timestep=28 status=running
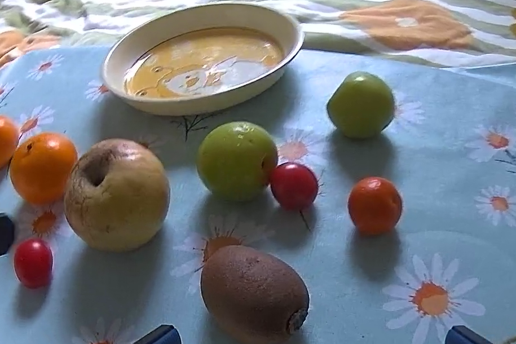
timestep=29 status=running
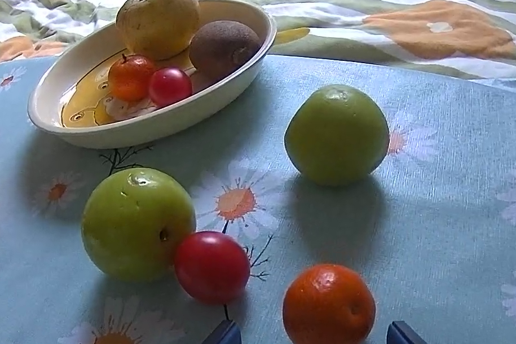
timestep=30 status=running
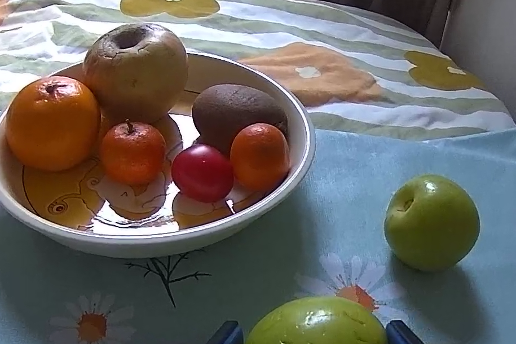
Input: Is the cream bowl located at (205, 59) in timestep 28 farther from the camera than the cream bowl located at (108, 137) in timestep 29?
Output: Yes.
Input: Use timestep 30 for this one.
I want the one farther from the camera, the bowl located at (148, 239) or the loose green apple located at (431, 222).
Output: The loose green apple.
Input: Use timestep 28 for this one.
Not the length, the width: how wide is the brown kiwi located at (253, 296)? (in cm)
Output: About 6.4 cm.
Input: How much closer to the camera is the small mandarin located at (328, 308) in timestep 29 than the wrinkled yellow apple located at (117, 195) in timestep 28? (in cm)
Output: 7.4 cm.
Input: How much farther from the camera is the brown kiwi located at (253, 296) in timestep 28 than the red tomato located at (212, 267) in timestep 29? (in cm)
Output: 4.0 cm.
